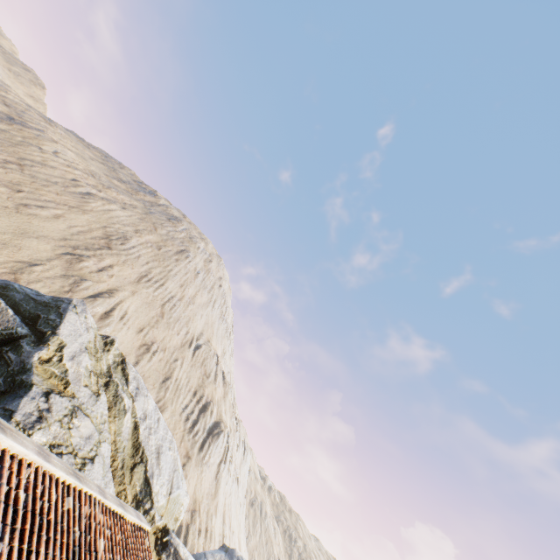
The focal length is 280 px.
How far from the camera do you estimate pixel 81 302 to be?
49.4ft

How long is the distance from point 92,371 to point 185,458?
85.3 ft

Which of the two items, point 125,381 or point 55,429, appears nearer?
point 55,429

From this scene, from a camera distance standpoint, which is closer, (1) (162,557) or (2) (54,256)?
(1) (162,557)

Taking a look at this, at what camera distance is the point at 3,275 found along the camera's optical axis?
24000 mm

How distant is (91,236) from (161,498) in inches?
1439

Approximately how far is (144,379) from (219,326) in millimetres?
36458

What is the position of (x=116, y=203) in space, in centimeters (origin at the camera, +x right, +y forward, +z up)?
(-2929, 5025, 1374)

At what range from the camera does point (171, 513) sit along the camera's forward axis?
14.8 metres

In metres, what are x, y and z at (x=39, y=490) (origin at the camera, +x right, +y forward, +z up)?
(-3.53, 4.11, -3.09)

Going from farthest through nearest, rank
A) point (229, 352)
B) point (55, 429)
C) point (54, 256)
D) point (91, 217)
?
point (229, 352) → point (91, 217) → point (54, 256) → point (55, 429)

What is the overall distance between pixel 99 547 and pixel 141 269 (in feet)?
147

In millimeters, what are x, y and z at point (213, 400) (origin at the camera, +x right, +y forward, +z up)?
(-10900, 45594, -19591)

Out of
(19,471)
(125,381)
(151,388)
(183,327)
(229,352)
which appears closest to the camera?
(19,471)

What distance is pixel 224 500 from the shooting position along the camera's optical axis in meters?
37.1

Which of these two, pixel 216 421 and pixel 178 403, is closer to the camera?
pixel 178 403

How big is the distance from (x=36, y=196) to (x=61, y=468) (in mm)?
40710

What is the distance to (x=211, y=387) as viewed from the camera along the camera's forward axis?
48.2 meters

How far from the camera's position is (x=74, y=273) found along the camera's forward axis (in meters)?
31.6

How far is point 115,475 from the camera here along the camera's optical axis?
1239cm

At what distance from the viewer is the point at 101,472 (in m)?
10.8

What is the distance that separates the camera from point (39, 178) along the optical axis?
36.5 metres

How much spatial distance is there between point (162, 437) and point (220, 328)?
5607 cm
